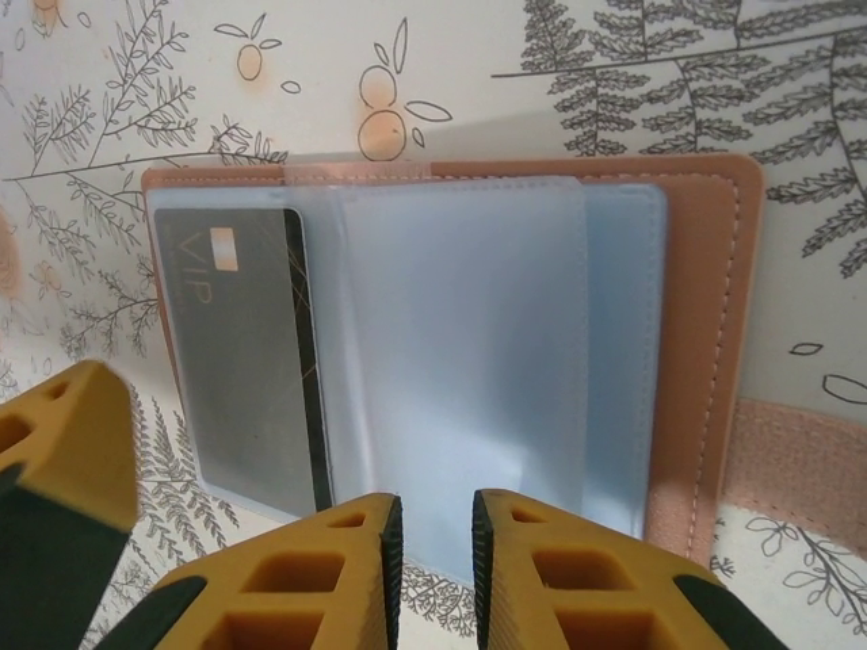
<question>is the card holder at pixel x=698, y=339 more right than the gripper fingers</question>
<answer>yep</answer>
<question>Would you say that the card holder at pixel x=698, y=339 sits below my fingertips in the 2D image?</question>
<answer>nope</answer>
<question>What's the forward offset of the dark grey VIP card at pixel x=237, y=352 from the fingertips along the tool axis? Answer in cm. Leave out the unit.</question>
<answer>6.1</answer>
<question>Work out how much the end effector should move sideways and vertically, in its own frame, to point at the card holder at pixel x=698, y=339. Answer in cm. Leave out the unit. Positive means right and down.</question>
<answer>4.6, -2.8</answer>
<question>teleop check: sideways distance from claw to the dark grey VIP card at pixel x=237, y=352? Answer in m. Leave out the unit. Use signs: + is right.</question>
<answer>-0.055</answer>
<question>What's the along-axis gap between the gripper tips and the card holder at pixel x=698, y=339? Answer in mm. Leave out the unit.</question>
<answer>15</answer>
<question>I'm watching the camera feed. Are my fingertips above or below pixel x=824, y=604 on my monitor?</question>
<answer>above</answer>
